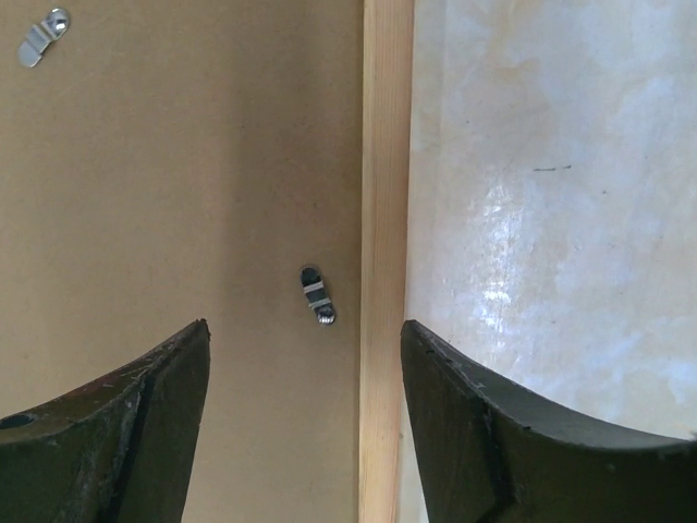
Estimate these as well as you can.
Should the jaws be shifted right to match up with the small metal clip at (46, 33)? -> no
How far to go forward till I'm level with the small metal clip at (46, 33)? -> 9.0 cm
